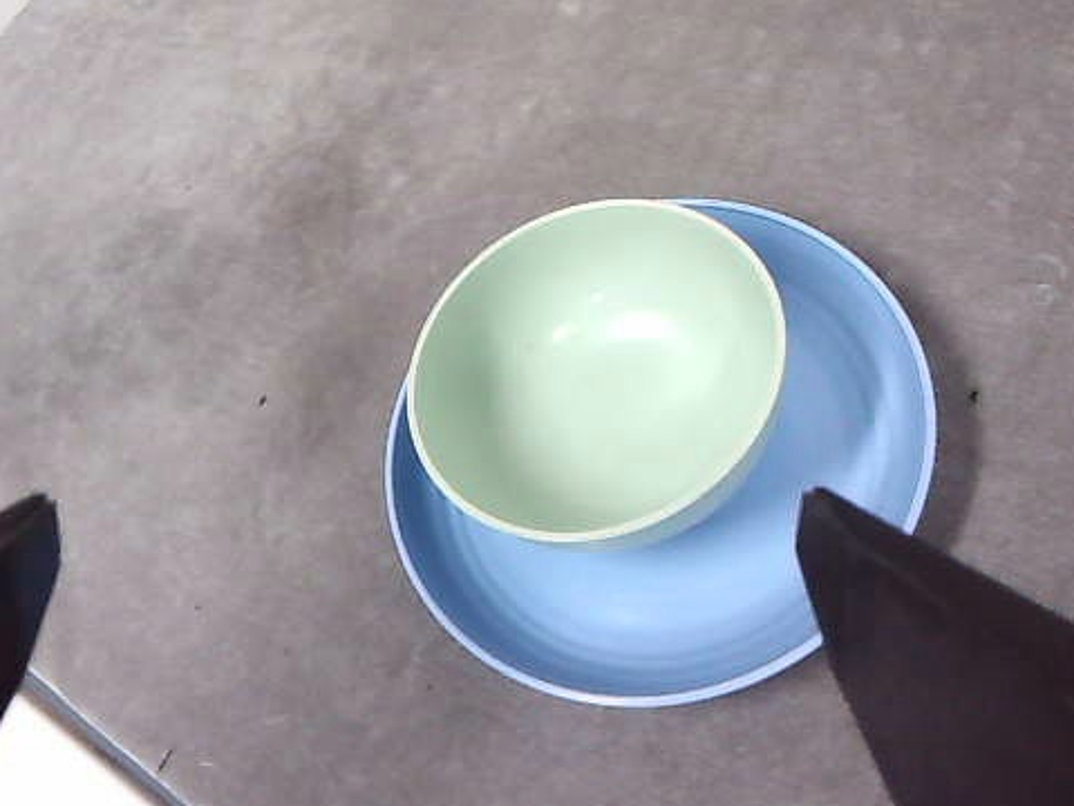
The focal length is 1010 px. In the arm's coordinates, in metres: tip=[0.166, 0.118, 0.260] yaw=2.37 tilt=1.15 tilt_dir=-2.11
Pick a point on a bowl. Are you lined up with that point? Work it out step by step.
Bowl: pixel (598, 366)
Spot straight below the gripper: below the picture
Gap right in the picture ~ -0.036 m
Gap up in the picture ~ 0.185 m
Picture right, in the arm's axes = (cos(yaw), sin(yaw)) = (cos(2.37), sin(2.37)) = (-0.717, 0.697)
Picture up, in the arm's axes = (-sin(yaw), cos(yaw)) = (-0.697, -0.717)
Move = gap right * picture right + gap up * picture up = -0.036 * (-0.717, 0.697) + 0.185 * (-0.697, -0.717) = (-0.103, -0.158) m
New position = tip + move = (0.166, 0.118) + (-0.103, -0.158) = (0.063, -0.040) m
Length of the move = sqrt((-0.103)**2 + (-0.158)**2) = 0.189 m
Lined up (within 0.02 m)? 0.189 >= 0.02, so no
